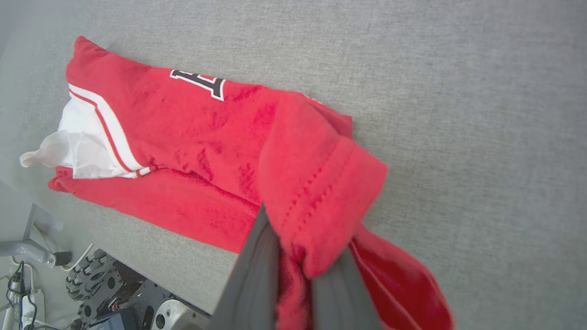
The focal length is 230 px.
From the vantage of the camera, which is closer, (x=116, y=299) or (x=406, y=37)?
(x=406, y=37)

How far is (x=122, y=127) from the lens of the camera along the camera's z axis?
20.5 centimetres

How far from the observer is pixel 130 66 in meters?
0.218

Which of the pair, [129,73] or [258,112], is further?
[129,73]

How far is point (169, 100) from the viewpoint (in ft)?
0.656

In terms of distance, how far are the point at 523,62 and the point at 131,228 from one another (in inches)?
13.88

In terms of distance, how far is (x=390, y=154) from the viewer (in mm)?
150

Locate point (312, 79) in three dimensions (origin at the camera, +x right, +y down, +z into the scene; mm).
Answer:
(15, -64, 172)

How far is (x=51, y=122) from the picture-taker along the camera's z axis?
0.285 metres

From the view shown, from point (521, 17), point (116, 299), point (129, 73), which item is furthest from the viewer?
point (116, 299)

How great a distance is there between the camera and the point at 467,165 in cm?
13.6

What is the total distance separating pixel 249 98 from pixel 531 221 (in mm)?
201

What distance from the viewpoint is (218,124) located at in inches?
7.28

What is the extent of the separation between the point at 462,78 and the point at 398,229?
107 mm

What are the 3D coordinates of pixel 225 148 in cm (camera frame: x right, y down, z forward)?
(-5.3, -1.1, 17.8)

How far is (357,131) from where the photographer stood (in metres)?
0.157

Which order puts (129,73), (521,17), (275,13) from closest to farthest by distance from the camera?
1. (521,17)
2. (275,13)
3. (129,73)

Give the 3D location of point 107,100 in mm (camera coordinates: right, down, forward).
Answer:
(-179, -60, 212)

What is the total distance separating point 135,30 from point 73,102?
0.105m

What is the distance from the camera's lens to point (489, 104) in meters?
0.137

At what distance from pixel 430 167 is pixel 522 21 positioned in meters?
0.115

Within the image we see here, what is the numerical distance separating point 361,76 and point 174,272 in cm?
23.8

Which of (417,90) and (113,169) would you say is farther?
(113,169)
